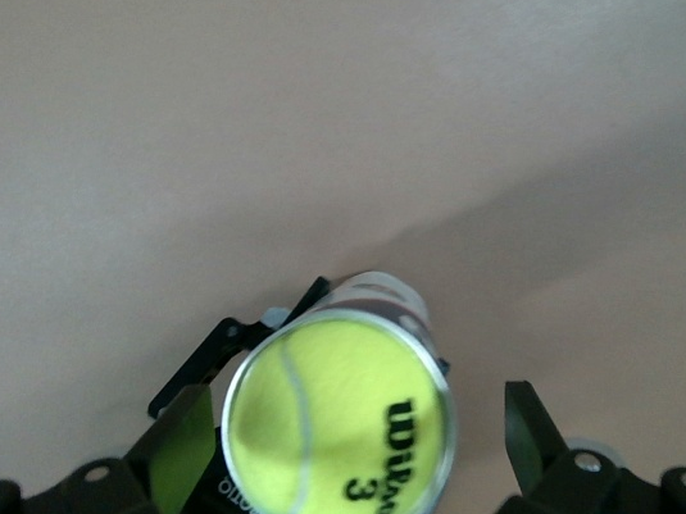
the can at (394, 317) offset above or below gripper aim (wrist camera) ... up by 1.7 centimetres
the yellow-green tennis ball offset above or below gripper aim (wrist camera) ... down by 1.1 centimetres
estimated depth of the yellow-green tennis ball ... 16.4 centimetres
